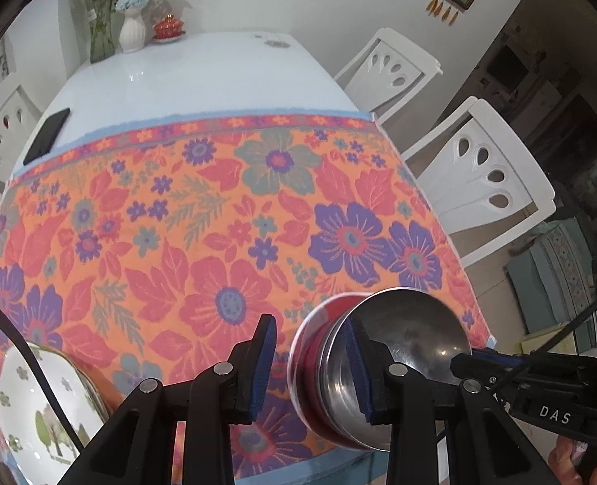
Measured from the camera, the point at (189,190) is 28.8 cm away.
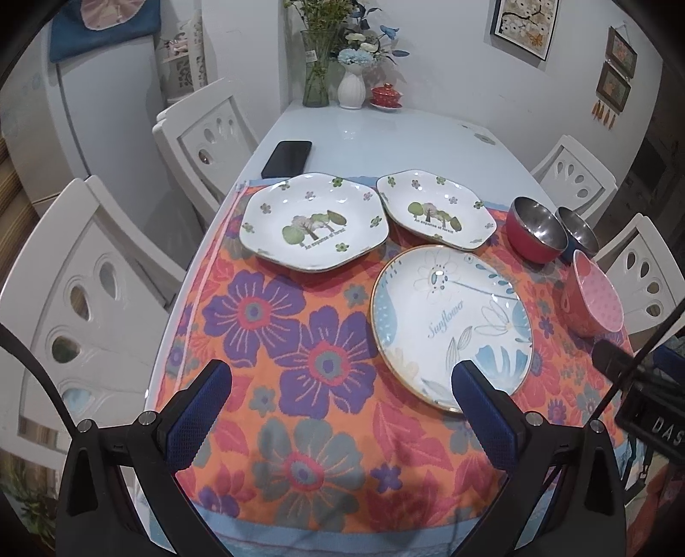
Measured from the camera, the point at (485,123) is 80.0 cm away.
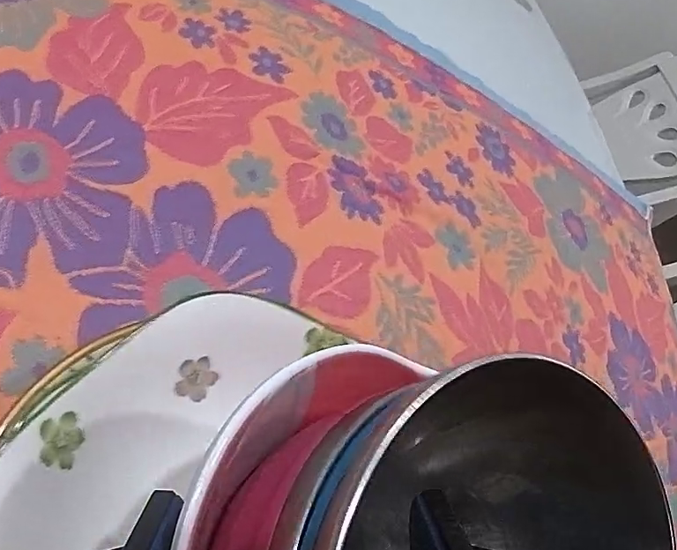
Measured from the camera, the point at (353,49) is 39.7 cm away.
